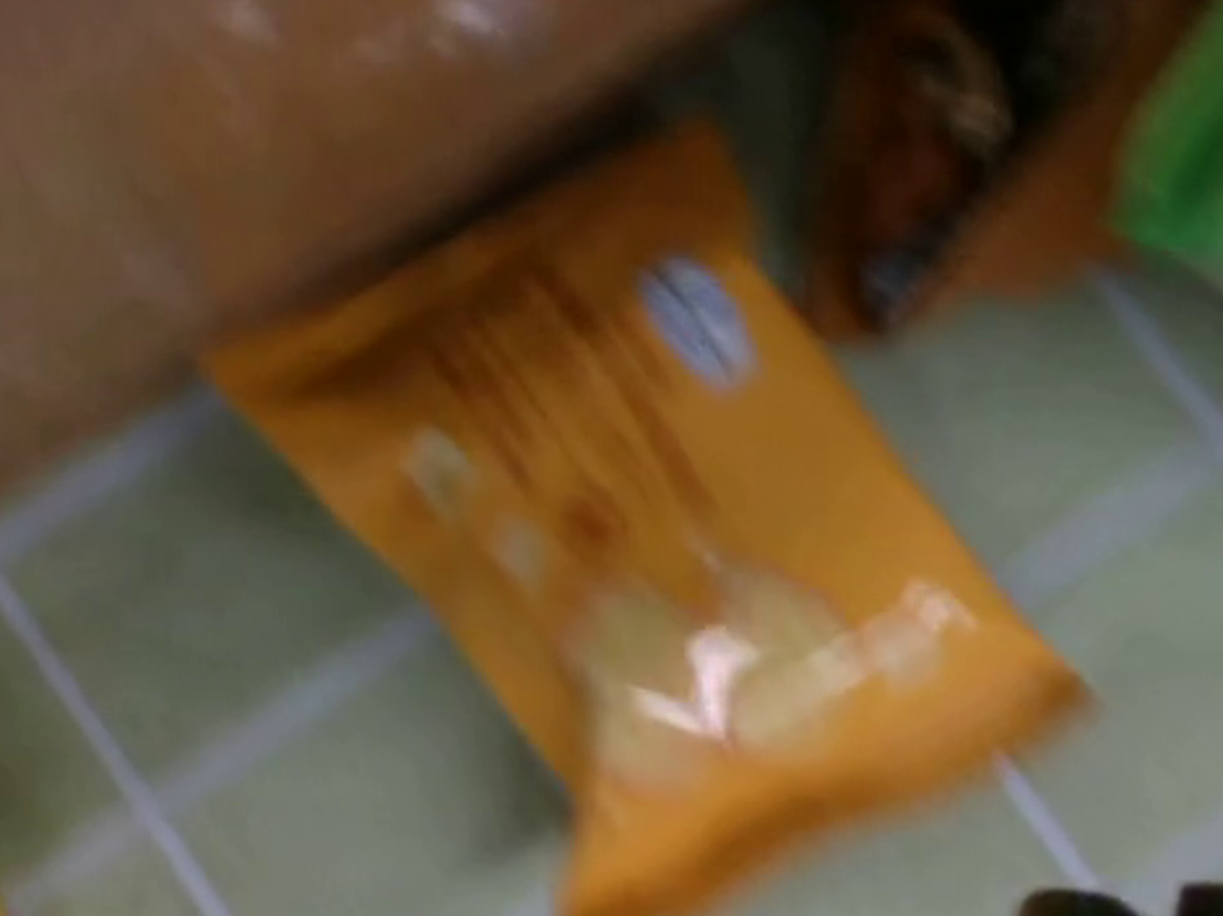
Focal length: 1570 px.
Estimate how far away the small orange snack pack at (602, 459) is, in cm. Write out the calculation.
Physical size ≈ 8.6 cm
Edge pixels: (464, 234), (828, 826)
Apparent size = √((828 - 464)² + (826 - 234)²) = 695 px
Depth = focal length · physical size / apparent size = 1570 · 8.6 / 695 = 19.4 cm
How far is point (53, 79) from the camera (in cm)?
11.9
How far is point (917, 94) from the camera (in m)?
0.200
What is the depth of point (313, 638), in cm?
21.3
